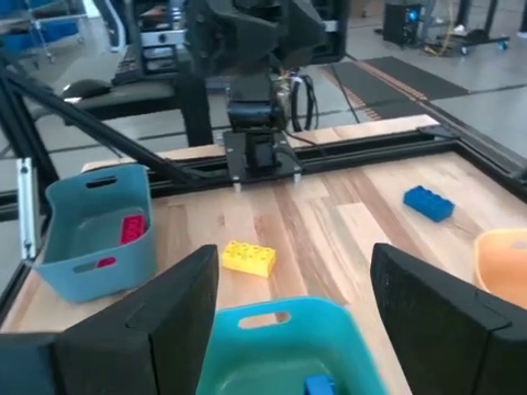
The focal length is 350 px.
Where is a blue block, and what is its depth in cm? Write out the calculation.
Pixel: (428, 203)
Endpoints: (407, 192), (449, 215)
Apparent size = √((449 − 407)² + (215 − 192)²) = 48 px
True size ≈ 6.7 cm
Depth = focal length × true size ÷ apparent size = 350 × 6.7 ÷ 48 = 48.9 cm
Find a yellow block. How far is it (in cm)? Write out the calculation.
Pixel: (248, 258)
Endpoints: (245, 271), (251, 244)
Apparent size = √((251 − 245)² + (271 − 244)²) = 28 px
True size ≈ 3.5 cm
Depth = focal length × true size ÷ apparent size = 350 × 3.5 ÷ 28 = 43.8 cm
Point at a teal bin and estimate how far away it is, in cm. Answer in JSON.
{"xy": [99, 259], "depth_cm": 39.4}
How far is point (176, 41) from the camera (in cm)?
26.8
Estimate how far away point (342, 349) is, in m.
0.311
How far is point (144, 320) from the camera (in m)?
0.061
